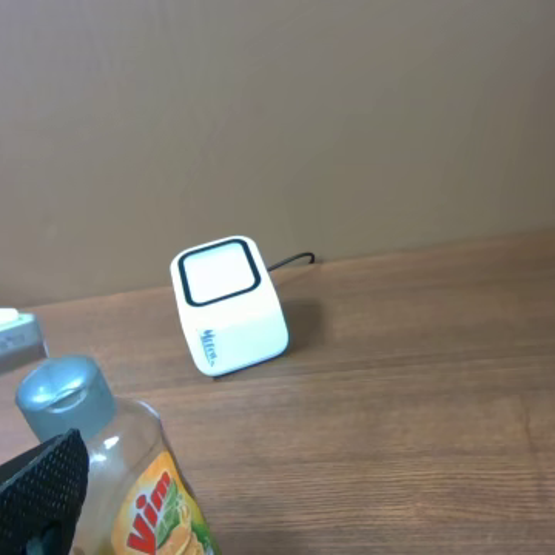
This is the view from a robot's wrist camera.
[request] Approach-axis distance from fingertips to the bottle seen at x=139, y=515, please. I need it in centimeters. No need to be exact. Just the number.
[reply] 7
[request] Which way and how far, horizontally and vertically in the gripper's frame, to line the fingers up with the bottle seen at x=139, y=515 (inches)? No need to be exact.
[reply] left 3, then down 4
